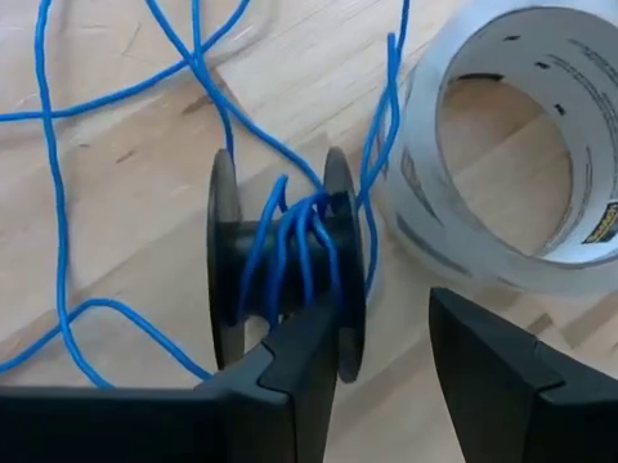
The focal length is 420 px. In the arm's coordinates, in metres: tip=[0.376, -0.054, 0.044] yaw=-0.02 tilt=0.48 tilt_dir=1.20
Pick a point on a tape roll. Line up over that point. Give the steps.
Tape roll: at (556, 143)
Going straight down, the gripper lands at: (343, 298)
Error right in the picture ≈ 0.090 m
Error up in the picture ≈ 0.064 m
Picture right, in the arm's axes = (cos(yaw), sin(yaw)) = (cos(-0.02), sin(-0.02)) = (1.000, -0.020)
Picture up, in the arm's axes = (-sin(yaw), cos(yaw)) = (0.020, 1.000)
Move = error right × picture right + error up × picture up = 0.090 × (1.000, -0.020) + 0.064 × (0.020, 1.000) = (0.091, 0.062) m
Goal = tip + move = (0.376, -0.054) + (0.091, 0.062) = (0.467, 0.008) m
Distance to move = √(0.091² + 0.062²) = 0.110 m
Lined up already (within 0.02 m)? 0.110 ≥ 0.02, so no
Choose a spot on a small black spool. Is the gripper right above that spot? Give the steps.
Small black spool: at (280, 275)
Going straight down, the gripper lands at: (343, 298)
Error right in the picture ≈ -0.026 m
Error up in the picture ≈ 0.008 m
Picture right, in the arm's axes = (cos(yaw), sin(yaw)) = (cos(-0.02), sin(-0.02)) = (1.000, -0.020)
Picture up, in the arm's axes = (-sin(yaw), cos(yaw)) = (0.020, 1.000)
Move = error right × picture right + error up × picture up = -0.026 × (1.000, -0.020) + 0.008 × (0.020, 1.000) = (-0.026, 0.009) m
Goal = tip + move = (0.376, -0.054) + (-0.026, 0.009) = (0.350, -0.045) m
Distance to move = √((-0.026)² + 0.009²) = 0.028 m
Lined up (within 0.02 m)? 0.028 ≥ 0.02, so no
